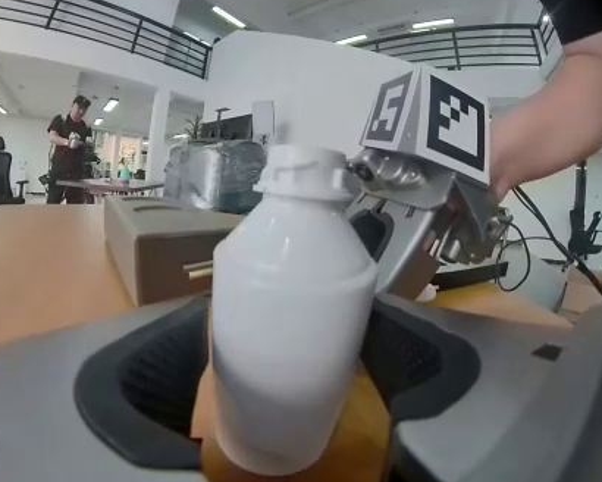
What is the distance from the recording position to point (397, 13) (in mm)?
5030

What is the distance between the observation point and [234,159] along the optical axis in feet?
4.950

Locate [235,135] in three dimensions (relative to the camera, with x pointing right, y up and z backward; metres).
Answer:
(-1.157, 1.827, -3.482)

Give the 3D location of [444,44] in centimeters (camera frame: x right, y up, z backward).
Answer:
(343.8, 416.3, -330.1)

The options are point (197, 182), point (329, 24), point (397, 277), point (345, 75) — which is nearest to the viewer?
point (397, 277)

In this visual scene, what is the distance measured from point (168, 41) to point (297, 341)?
6.806m

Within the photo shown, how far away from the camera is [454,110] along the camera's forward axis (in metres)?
0.133

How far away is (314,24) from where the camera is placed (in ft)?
20.299

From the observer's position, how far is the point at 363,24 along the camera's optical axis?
5.928 meters

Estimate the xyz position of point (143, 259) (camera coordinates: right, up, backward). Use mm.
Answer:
(-164, -27, -205)

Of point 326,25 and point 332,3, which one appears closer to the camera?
point 332,3

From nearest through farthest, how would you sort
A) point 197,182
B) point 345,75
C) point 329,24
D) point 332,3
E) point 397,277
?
point 397,277, point 197,182, point 345,75, point 332,3, point 329,24

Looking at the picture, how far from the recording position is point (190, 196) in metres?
1.530

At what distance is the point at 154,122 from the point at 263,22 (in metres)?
5.415

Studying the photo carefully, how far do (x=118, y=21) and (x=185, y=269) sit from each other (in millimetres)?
6474

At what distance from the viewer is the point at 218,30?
5113mm

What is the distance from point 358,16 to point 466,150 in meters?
9.991

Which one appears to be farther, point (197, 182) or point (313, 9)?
point (313, 9)

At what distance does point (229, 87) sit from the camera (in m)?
4.056

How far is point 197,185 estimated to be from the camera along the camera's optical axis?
1498mm

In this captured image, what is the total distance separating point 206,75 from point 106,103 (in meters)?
3.200

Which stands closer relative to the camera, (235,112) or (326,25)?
(235,112)

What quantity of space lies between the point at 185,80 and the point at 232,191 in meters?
5.046
